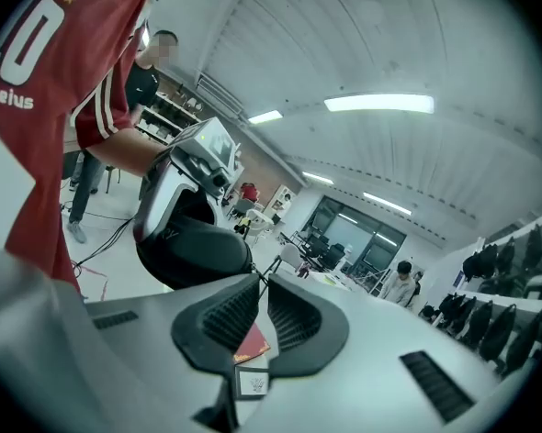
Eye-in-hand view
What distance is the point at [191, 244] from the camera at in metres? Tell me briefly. About 0.09 m from the camera.
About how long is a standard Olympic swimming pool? A standard Olympic swimming pool is 50 metres long.
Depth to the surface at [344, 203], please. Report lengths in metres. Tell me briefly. Estimated at 4.64 m.
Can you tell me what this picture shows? It is a tilted wide-angle view of a bright indoor workspace, with dark ridged gripper jaws in front, a person in a red jersey close by on the left, and other people, desks and shelves in the background.
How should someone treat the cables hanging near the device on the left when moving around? Keep clear of the cables and avoid pulling or snagging them.
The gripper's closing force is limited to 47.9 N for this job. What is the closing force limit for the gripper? 47.9 N
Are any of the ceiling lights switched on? Yes, several ceiling lights are glowing.
